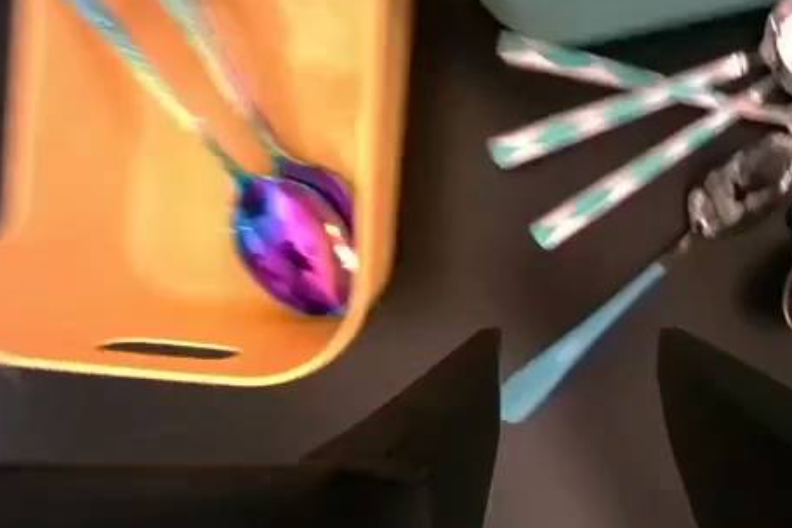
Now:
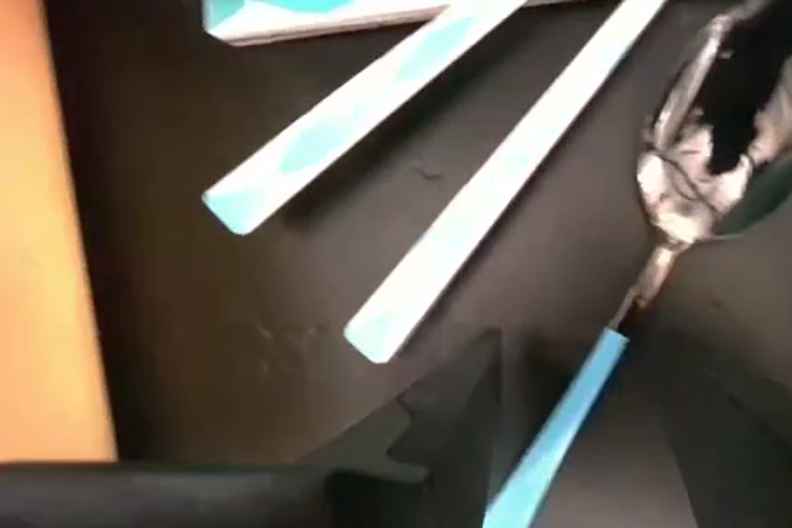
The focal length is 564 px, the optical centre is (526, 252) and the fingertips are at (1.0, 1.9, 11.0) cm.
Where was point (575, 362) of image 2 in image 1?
[634, 273]
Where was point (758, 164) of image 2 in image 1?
[747, 210]
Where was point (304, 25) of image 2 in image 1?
[554, 68]
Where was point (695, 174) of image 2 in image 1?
[719, 205]
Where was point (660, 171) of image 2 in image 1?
[703, 198]
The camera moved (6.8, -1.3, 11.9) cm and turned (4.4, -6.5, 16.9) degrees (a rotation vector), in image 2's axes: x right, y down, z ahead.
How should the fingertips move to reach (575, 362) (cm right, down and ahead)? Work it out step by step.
Same point in image 1: (634, 273)
Lens distortion: small
Without the rotation = (634, 273) rotated by (-4.4, 6.5, -16.9) degrees = (710, 274)
Disparity in x = 710 − 575 = 135 px
Pixels from centre = 710 − 526 = 184 px
Depth = (focal length × move right − pixels from centre × move ahead) / disparity = (564 × 6.8 − 184 × 11.9) / 135 = (3835.2 − 2189.6) / 135 = 1645.6 / 135 = 12.2 cm
Right of the camera = (x − centre x) × depth / focal length = (575 − 526) × 12.2 / 564 = 1.1 cm
Down from the camera = (y − centre y) × depth / focal length = (362 − 252) × 12.2 / 564 = 2.4 cm
Offset = (right, down, depth) − fingertips = (1.1, 2.4, 12.2) − (1.0, 1.9, 11.0) = (0.1, 0.5, 1.2) cm
Between the fingers? maybe
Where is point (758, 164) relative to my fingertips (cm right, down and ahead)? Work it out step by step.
Same point in image 1: (747, 210)
Lens distortion: too large to triangulate
Depth by eye ≈ 10.4 cm
Right of the camera = (x − centre x) × depth / focal length = (758 − 526) × 10.4 / 564 = 4.3 cm
Down from the camera = (y − centre y) × depth / focal length = (164 − 252) × 10.4 / 564 = -1.6 cm
Offset = (right, down, depth) − fingertips = (4.3, -1.6, 10.4) − (1.0, 1.9, 11.0) = (3.3, -3.5, -0.6) cm
Between the fingers? no
